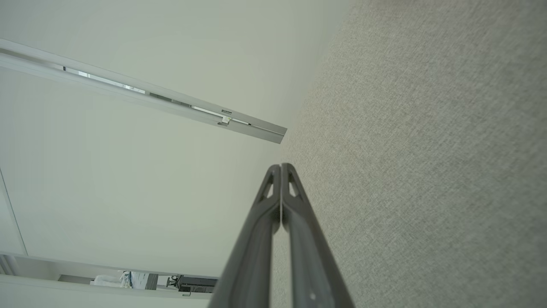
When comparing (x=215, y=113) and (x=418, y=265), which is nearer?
(x=418, y=265)

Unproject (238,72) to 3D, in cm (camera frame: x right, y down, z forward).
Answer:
(-11.4, -26.5, 68.7)

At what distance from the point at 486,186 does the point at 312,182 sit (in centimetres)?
17.7

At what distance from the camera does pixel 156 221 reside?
0.992 meters

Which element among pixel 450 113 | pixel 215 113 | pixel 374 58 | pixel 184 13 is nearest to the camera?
pixel 450 113

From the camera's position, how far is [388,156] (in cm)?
17.6

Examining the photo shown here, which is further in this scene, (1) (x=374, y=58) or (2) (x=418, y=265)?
(1) (x=374, y=58)

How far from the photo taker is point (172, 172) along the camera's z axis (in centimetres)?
86.2

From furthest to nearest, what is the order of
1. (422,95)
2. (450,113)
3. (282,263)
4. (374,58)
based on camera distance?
(282,263)
(374,58)
(422,95)
(450,113)

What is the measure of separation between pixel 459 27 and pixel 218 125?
2.368 feet

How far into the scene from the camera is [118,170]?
0.829 metres

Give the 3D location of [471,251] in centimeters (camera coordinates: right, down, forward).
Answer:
(10.9, 5.4, 11.2)

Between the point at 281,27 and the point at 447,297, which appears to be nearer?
the point at 447,297

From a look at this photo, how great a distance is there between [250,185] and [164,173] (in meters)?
0.360

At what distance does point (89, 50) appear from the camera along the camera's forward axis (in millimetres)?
606

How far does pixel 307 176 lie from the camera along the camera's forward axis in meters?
0.291

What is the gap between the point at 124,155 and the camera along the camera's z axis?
2.618 feet

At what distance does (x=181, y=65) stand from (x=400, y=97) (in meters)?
0.663

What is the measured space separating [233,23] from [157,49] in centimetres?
24.2

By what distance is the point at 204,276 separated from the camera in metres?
1.219

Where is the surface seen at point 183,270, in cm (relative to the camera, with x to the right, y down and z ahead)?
(-51.2, 66.9, 119.6)

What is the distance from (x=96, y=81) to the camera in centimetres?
64.7

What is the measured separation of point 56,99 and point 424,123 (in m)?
0.985
